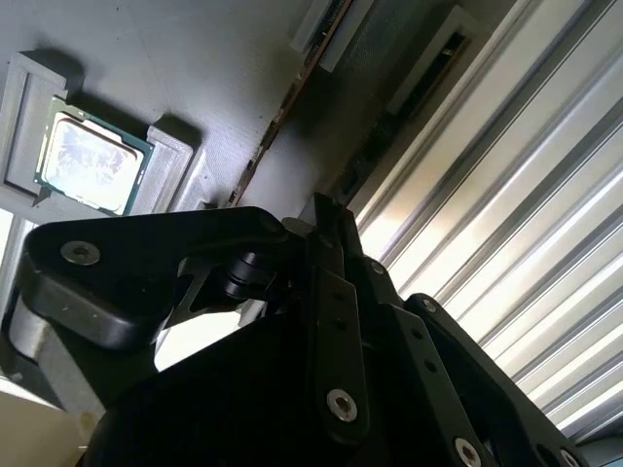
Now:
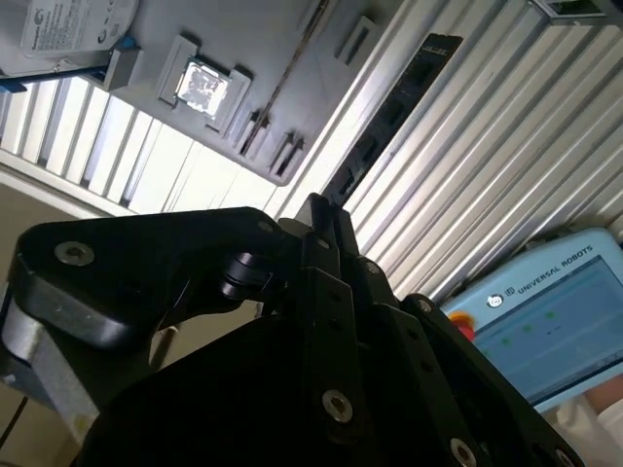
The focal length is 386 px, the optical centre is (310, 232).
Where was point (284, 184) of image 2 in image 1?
hidden
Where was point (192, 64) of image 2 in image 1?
[60, 117]
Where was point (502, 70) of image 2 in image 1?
out of view
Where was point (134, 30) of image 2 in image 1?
out of view
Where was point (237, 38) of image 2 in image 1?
[159, 58]
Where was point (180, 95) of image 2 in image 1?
[46, 179]
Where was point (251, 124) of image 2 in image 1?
hidden
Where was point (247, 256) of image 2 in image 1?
moved
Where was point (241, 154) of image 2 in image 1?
hidden
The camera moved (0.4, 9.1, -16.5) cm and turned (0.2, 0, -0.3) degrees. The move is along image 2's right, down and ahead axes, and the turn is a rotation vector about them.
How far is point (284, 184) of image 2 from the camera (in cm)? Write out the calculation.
Same point in image 1: hidden, so can't triangulate
Depth by eye ≈ 36.5 cm
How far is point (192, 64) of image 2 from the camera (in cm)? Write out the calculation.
Same point in image 1: (60, 117)
Lens distortion: small
Without the rotation = (60, 117) rotated by (-0.2, 0, 0.3) degrees = (61, 117)
Parallax in x = 61 - 192 = -131 px
Pixels from centre = 61 - 310 = -249 px
Depth = (focal length * move right - pixels from centre * move ahead) / parallax = (386 * 0.4 - (-249) * (-16.5)) / (-131) = (154.4 - 4108.5) / (-131) = -3954.1 / (-131) = 30.2 cm
